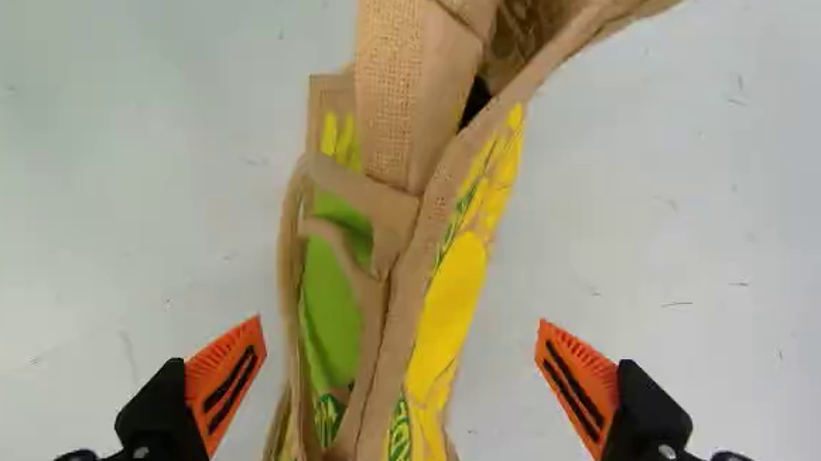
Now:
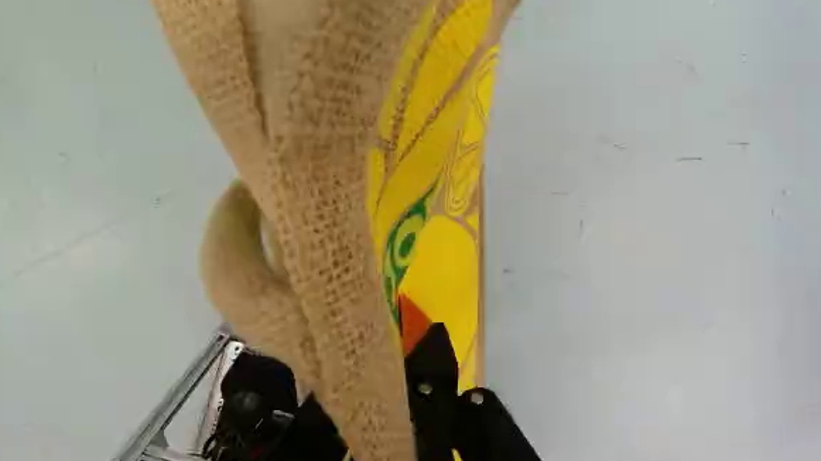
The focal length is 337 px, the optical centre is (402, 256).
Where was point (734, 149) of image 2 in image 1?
[728, 291]
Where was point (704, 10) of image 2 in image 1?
[683, 144]
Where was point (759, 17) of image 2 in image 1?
[749, 149]
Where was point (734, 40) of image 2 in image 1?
[720, 175]
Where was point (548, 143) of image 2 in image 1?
[509, 291]
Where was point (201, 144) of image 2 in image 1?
[83, 299]
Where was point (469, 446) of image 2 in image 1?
on the gripper
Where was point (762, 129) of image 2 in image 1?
[760, 268]
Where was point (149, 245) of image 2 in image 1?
[26, 409]
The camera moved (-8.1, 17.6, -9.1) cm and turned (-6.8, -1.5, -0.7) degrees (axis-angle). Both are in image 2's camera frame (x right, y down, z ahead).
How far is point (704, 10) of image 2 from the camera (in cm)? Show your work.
Match in image 1: (683, 144)
Lens distortion: too large to triangulate
Depth by eye ≈ 46.4 cm
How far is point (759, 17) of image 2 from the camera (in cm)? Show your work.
Match in image 1: (749, 149)
Lens distortion: too large to triangulate
Depth by eye ≈ 46.4 cm
